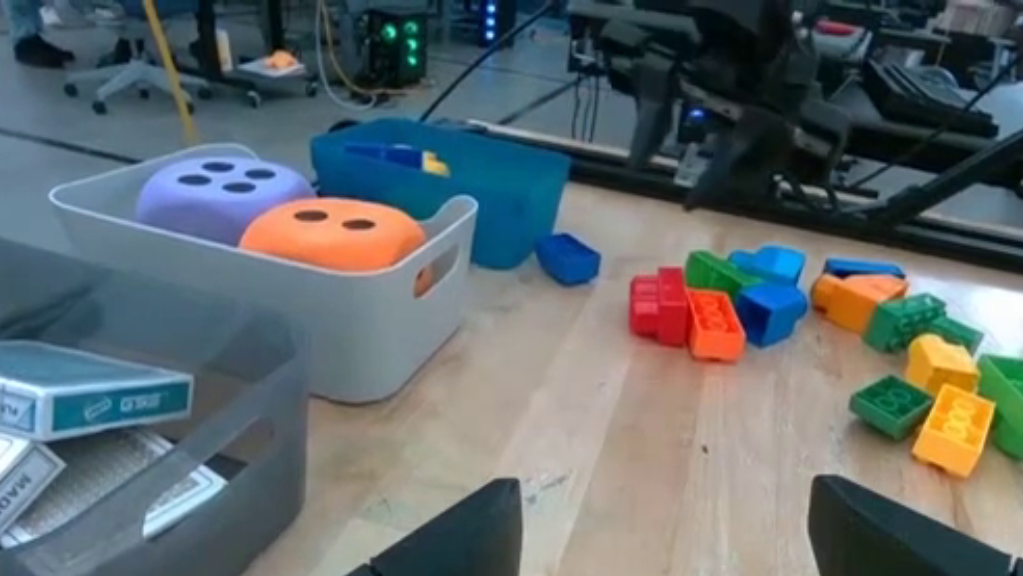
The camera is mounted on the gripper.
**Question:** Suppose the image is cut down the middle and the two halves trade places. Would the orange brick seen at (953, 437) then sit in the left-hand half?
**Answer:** Yes

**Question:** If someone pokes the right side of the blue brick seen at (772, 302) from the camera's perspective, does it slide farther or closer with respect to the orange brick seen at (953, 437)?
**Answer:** Farther

